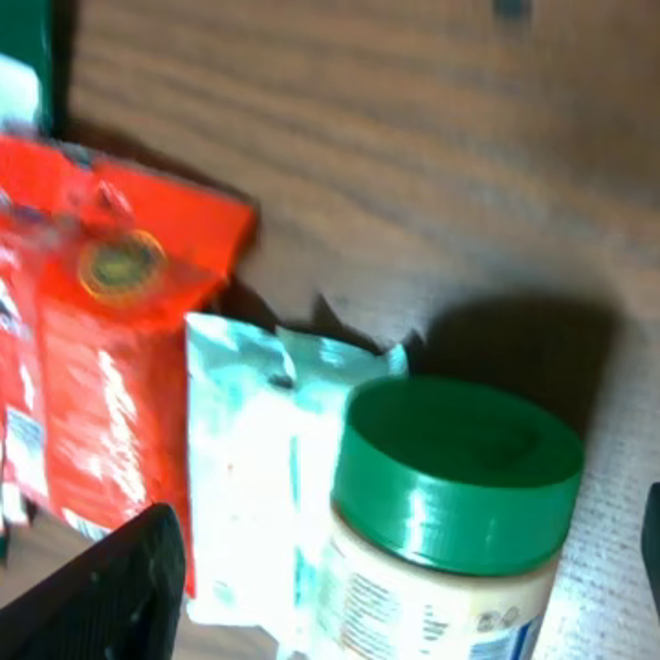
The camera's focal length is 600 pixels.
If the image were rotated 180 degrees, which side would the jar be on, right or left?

left

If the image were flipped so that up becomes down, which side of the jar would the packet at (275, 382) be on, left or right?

left

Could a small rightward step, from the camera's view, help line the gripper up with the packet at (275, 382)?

no

